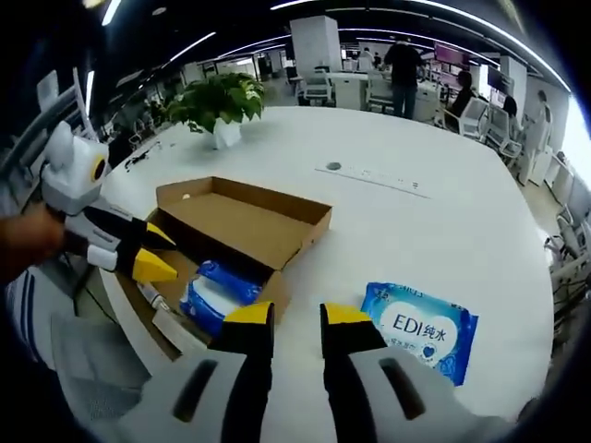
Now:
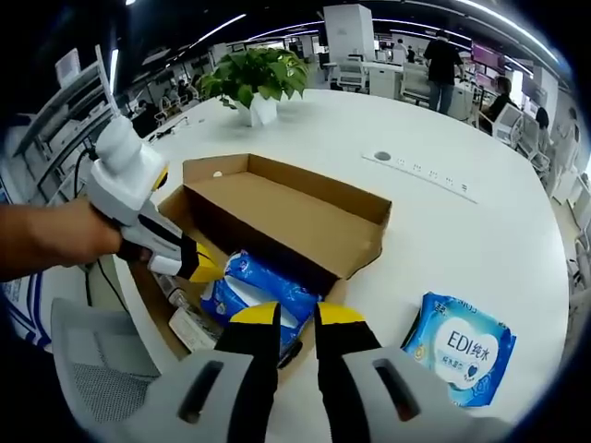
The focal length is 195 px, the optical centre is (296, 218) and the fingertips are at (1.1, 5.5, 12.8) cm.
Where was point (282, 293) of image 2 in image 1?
[244, 293]
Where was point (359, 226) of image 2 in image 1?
[302, 229]
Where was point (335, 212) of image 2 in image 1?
[282, 220]
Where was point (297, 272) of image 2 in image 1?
[251, 273]
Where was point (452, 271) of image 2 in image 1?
[398, 261]
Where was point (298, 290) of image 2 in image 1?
[255, 289]
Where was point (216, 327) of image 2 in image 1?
[192, 325]
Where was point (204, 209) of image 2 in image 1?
[176, 227]
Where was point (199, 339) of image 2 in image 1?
[183, 336]
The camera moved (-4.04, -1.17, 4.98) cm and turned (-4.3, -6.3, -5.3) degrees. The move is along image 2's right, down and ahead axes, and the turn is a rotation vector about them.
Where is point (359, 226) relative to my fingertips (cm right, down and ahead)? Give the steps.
Match in image 1: (302, 229)
Lens distortion: small
With the camera's turn undone = (302, 229) rotated by (4.3, 6.3, 5.3) degrees = (323, 216)
Disparity in x = 323 - 359 = -36 px
Pixels from centre = 323 - 296 = 27 px
Depth = (focal length * move right - pixels from centre * move ahead) / disparity = (195 * (-4.04) - 27 * 4.98) / (-36) = (-787.8 - 134.46) / (-36) = -922.26 / (-36) = 25.6 cm
Right of the camera ≈ 8.7 cm
Down from the camera ≈ 1.1 cm
Offset = (right, down, depth) - fingertips = (8.7, 1.1, 25.6) - (1.1, 5.5, 12.8) = (7.6, -4.4, 12.8) cm
Between the fingers? no
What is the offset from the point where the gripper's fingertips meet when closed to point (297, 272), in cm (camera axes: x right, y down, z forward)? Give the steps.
Match in image 1: (251, 273)
Lens distortion: too large to triangulate
Depth ≈ 19.3 cm
Right of the camera ≈ 0.2 cm
Down from the camera ≈ 5.6 cm
Offset = (right, down, depth) - fingertips = (0.2, 5.6, 19.3) - (1.1, 5.5, 12.8) = (-0.9, 0.1, 6.5) cm
Between the fingers? no
